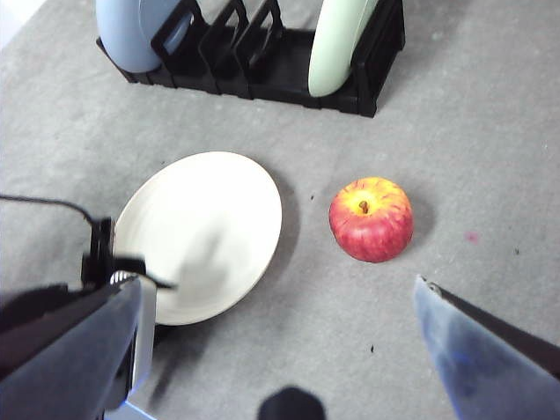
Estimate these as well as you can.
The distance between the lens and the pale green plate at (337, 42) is 349 millimeters.
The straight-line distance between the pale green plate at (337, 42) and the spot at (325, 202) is 155 millimeters.
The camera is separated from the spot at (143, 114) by 580 millimeters.
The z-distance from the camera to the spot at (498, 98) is 410 millimeters.
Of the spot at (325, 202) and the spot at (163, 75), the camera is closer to the spot at (325, 202).
